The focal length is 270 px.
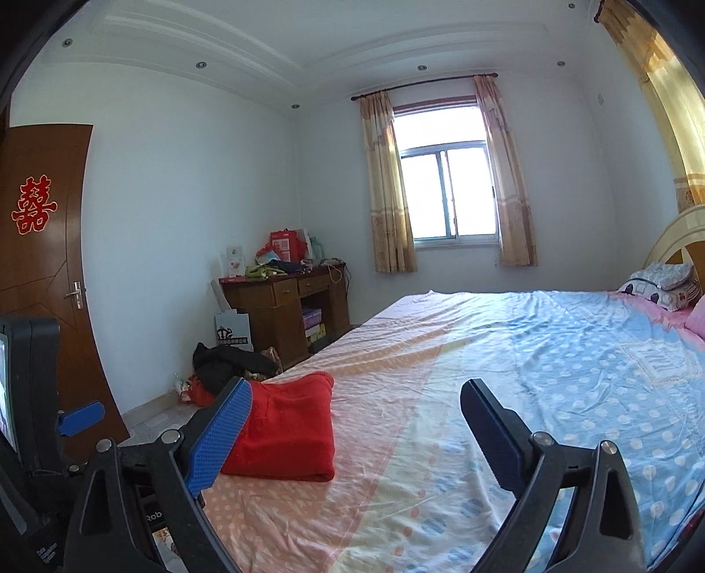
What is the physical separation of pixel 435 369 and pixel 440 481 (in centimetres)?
37.6

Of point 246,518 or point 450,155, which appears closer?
point 246,518

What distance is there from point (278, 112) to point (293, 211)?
129.8 cm

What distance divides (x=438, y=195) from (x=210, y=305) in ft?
7.51

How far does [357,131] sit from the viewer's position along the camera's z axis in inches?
98.96

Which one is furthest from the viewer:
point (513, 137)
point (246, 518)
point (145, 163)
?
point (513, 137)

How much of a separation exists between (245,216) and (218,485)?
7.968 ft

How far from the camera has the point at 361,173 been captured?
8.517 ft

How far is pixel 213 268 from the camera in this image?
2029 millimetres

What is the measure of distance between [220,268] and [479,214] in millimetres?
2372

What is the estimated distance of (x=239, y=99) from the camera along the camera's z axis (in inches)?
79.85

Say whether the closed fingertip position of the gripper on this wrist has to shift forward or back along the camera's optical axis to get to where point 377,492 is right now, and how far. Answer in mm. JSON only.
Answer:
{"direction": "forward", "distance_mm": 195}

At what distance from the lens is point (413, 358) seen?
0.74m

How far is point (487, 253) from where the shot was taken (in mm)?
2224

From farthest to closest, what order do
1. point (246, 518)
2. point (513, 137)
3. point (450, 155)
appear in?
point (450, 155)
point (513, 137)
point (246, 518)

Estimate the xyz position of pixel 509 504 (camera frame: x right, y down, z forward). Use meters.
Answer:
(0.206, 0.269, 0.244)

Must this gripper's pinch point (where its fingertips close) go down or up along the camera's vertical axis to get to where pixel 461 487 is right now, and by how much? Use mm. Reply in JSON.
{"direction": "down", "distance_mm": 226}

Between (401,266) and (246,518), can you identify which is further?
(401,266)

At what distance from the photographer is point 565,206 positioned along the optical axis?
1.74 metres

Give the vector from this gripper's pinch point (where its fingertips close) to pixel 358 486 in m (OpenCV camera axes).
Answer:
(0.005, 0.235, 0.209)

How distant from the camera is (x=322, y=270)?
2493mm

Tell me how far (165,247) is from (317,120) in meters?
2.26

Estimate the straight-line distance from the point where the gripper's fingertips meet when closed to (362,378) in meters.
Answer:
0.54

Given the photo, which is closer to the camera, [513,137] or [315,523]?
[315,523]

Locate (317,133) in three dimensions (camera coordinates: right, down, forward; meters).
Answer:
(-0.431, -1.986, 2.710)

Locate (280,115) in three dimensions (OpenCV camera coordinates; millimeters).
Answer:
(-886, -2237, 2588)

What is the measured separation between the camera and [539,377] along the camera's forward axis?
52.1 cm
